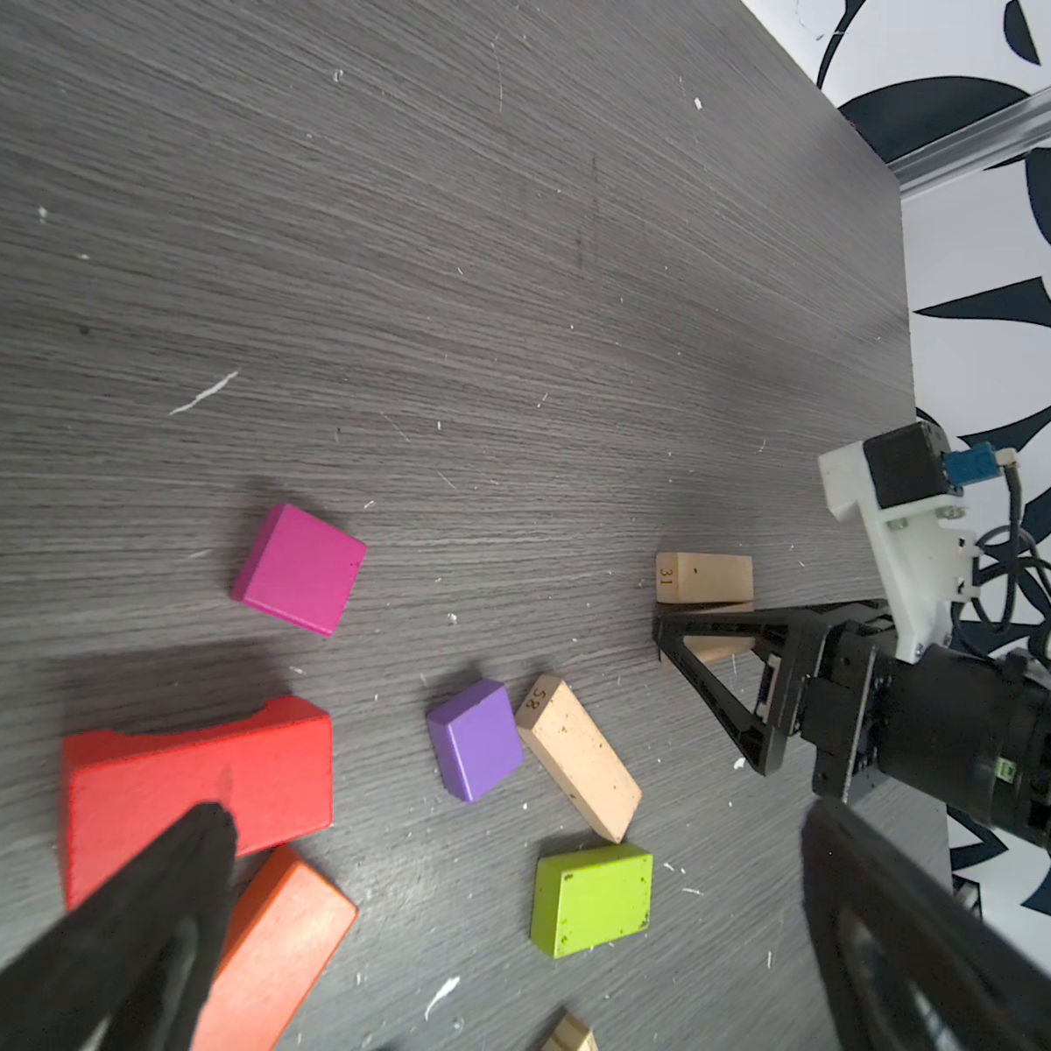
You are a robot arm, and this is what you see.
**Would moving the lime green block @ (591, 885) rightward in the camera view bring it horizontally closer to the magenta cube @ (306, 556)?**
No.

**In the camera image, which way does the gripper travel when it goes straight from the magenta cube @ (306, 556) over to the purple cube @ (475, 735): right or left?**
Right.

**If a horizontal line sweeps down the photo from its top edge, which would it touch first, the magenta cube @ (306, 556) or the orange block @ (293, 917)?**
The magenta cube.

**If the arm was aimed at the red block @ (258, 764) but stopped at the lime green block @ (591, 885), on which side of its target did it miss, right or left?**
Right.

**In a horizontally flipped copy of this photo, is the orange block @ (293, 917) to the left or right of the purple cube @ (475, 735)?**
Right.

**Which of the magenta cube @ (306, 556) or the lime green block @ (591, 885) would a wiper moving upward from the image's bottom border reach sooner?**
The lime green block.

